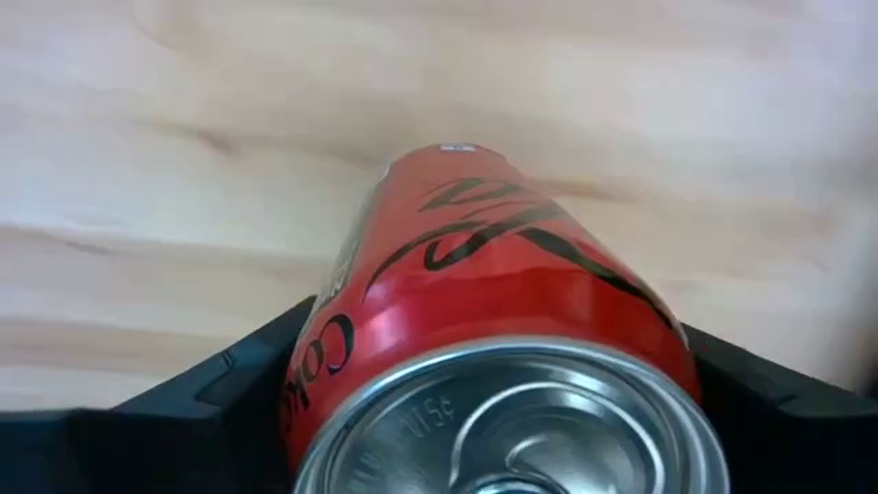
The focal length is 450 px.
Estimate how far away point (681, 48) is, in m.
0.146
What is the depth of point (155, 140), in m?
0.166
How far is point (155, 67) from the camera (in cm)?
15.6
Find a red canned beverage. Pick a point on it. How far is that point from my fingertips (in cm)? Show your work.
Where the fingertips would meet: pixel (480, 321), depth: about 10.9 cm
Red canned beverage: pixel (491, 371), depth: about 5.5 cm
Forward = object depth - fingertip depth = 5.5 - 10.9 = -5.4 cm
Right of the fingertips: about -0.4 cm
Down from the fingertips: about -0.3 cm
Total distance = sqrt(forward^2 + right^2 + down^2) = sqrt((-5.4)^2 + (-0.4)^2 + (-0.3)^2) = 5.4 cm
